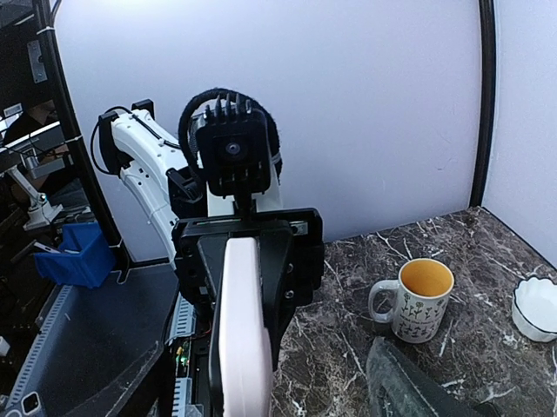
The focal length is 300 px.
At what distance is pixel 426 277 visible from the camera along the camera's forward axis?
42.9 centimetres

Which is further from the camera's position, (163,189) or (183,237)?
(163,189)

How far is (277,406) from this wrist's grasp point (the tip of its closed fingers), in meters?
0.366

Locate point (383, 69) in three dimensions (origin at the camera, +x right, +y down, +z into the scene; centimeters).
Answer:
(25.0, -30.9, 58.1)

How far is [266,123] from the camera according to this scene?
0.469 ft

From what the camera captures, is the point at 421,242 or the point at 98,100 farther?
the point at 421,242

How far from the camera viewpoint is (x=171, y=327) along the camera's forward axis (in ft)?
1.737

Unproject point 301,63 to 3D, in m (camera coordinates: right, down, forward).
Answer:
(0.064, -0.298, 0.559)

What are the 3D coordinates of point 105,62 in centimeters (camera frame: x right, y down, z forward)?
(-33.8, -30.0, 49.7)

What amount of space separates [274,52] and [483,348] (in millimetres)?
667

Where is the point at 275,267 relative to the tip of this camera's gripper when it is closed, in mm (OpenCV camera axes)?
(2, -21, 63)

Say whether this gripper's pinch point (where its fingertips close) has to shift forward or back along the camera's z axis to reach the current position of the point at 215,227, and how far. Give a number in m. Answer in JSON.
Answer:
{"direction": "forward", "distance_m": 0.096}

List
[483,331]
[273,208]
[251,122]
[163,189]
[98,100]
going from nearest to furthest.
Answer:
[251,122] < [273,208] < [163,189] < [483,331] < [98,100]

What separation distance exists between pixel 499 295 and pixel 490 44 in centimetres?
60.6

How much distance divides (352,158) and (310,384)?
48.9 centimetres

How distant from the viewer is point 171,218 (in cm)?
46.0

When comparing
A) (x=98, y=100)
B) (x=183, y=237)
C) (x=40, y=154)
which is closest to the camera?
(x=183, y=237)

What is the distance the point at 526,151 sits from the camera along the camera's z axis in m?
0.532

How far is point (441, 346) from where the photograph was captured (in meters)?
0.401

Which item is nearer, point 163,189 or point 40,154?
point 163,189

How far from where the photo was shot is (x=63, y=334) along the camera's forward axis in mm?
521

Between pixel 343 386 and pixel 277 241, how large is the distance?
342mm

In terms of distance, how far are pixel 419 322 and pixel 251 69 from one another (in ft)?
1.788

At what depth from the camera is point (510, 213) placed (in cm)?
62.5

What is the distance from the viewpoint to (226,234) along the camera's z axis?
18.1 cm

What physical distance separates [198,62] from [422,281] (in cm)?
57.3

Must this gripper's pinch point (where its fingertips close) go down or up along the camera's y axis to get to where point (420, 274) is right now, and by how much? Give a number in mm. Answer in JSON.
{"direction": "down", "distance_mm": 54}
